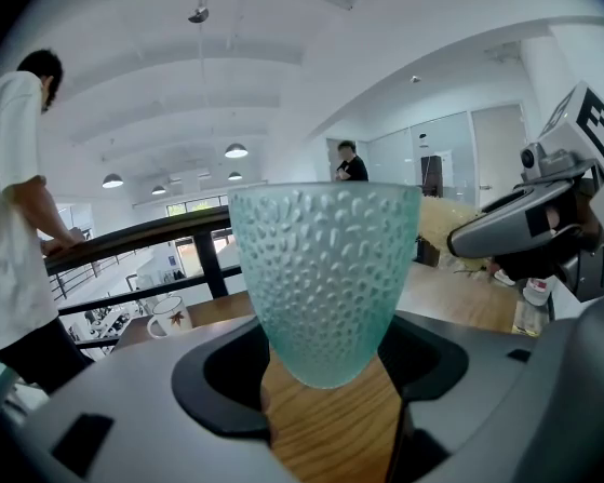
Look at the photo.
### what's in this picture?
A wrist-camera view of a gripper with a pale green dimpled cup over a wooden table, with a white mug, another gripper and two people in a bright white indoor space.

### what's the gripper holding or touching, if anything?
a pale green textured cup

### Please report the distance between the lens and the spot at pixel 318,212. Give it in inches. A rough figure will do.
2

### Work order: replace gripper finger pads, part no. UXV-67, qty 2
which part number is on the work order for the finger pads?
The part number is UXV-67.

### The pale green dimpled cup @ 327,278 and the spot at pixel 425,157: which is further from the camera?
spot at pixel 425,157

